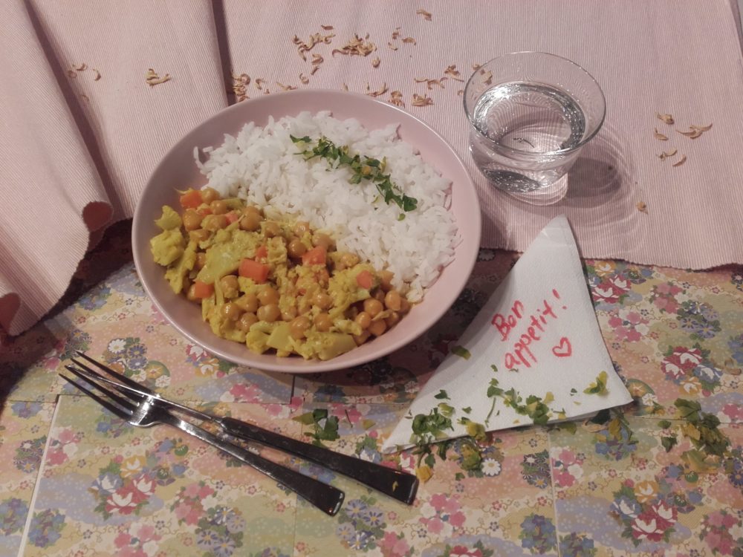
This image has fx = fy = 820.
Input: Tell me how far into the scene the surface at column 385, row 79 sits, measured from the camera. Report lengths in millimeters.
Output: approx. 612 mm
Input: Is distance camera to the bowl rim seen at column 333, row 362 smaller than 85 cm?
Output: yes
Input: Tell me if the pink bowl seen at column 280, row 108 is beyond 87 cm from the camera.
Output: no
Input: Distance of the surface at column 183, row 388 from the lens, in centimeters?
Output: approx. 50.5 cm
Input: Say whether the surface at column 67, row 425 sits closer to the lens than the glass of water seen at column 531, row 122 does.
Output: yes
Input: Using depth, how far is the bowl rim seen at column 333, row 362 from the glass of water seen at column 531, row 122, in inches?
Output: approx. 9.3 in
